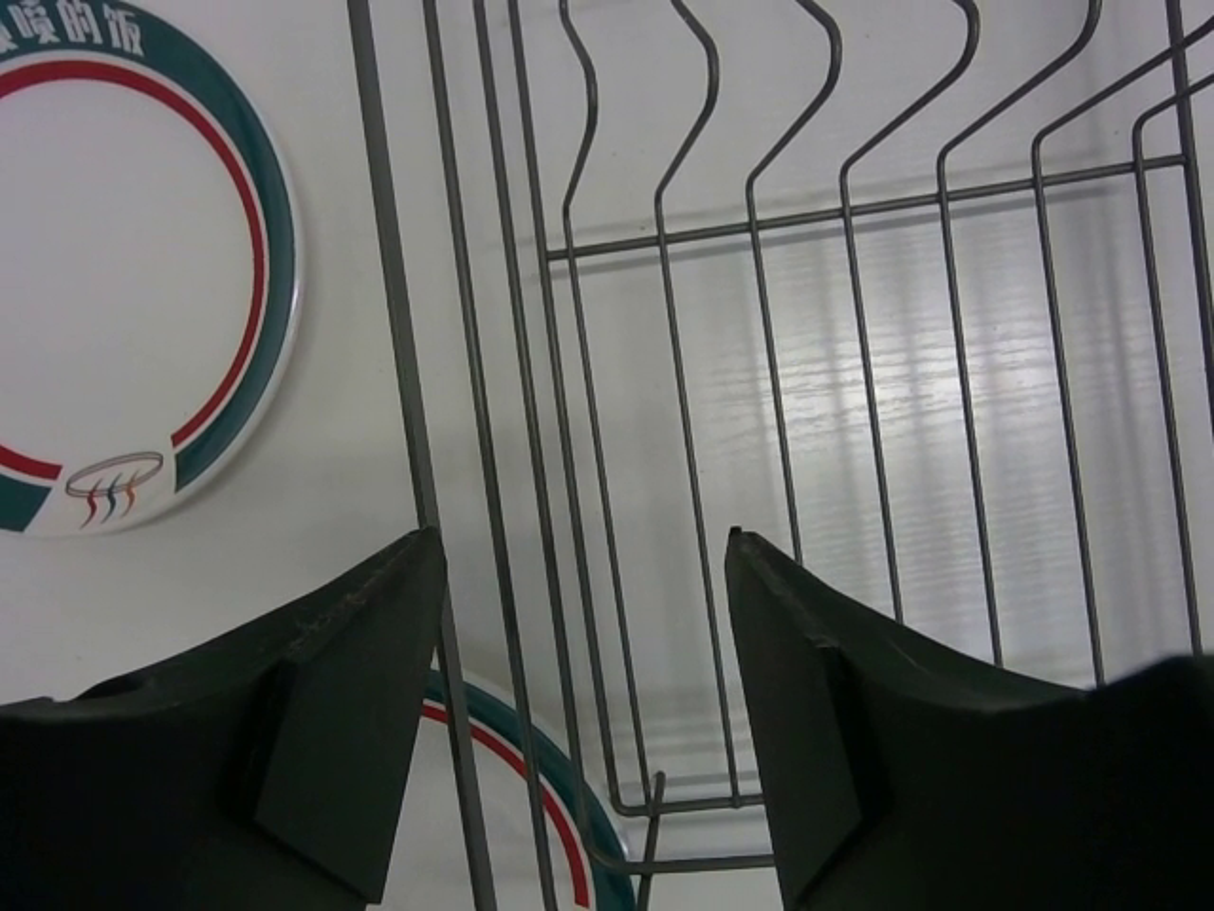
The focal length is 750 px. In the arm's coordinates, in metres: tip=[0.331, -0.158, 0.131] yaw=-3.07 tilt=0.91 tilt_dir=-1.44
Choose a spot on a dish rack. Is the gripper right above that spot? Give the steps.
Dish rack: at (1076, 369)
Going straight down, the gripper lands at: (622, 519)
Offset right in the image ~ 0.160 m
Offset up in the image ~ 0.052 m
Image right, in the arm's axes = (cos(yaw), sin(yaw)) = (cos(-3.07), sin(-3.07)) = (-0.997, -0.072)
Image up, in the arm's axes = (-sin(yaw), cos(yaw)) = (0.072, -0.997)
Move = offset right * image right + offset up * image up = 0.160 * (-0.997, -0.072) + 0.052 * (0.072, -0.997) = (-0.156, -0.063) m
New position = tip + move = (0.331, -0.158) + (-0.156, -0.063) = (0.175, -0.221) m
Distance to move = sqrt((-0.156)**2 + (-0.063)**2) = 0.168 m
Lined up (within 0.02 m)? 0.168 >= 0.02, so no
